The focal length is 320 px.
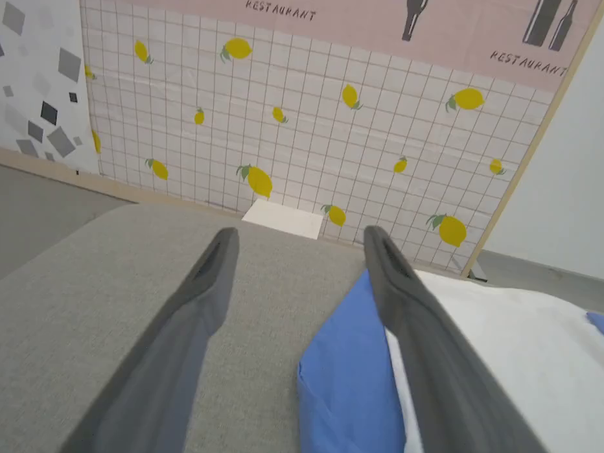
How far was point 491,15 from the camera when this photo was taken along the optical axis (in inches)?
27.42

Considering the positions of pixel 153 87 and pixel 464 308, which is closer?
pixel 464 308

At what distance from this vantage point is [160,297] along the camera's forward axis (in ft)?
1.082

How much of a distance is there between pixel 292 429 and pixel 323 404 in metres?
0.029

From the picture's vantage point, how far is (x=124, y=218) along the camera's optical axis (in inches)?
17.80

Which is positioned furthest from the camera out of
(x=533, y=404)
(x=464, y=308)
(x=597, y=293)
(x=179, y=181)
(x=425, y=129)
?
(x=597, y=293)

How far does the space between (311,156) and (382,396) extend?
2.418ft

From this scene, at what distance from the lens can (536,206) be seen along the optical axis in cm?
106.1

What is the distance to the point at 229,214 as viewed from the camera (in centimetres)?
106.6

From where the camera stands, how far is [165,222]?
46.1 cm

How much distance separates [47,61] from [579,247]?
1.845 meters

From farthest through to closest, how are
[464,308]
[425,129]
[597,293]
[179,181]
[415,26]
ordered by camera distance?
[597,293] → [179,181] → [425,129] → [415,26] → [464,308]

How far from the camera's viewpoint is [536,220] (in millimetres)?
1084

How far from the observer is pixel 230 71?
33.27 inches

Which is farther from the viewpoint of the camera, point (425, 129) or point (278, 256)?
point (425, 129)

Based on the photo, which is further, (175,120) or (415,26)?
(175,120)

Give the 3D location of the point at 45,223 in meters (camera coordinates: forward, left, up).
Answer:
(0.947, 0.808, 0.008)

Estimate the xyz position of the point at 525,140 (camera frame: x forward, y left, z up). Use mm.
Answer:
(805, -561, 217)

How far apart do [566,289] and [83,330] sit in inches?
56.69

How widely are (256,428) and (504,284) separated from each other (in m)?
1.123

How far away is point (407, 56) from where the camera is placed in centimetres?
76.3

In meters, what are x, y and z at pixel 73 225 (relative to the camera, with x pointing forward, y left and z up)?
(0.962, 0.723, 0.002)
